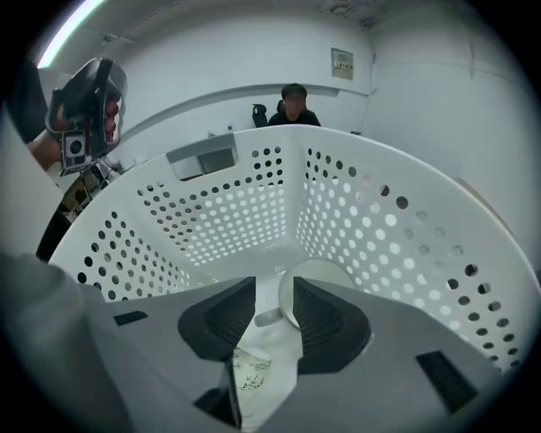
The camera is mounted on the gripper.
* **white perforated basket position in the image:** column 221, row 211
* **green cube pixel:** Can't see any green cube
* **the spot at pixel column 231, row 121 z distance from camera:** 1.87 meters
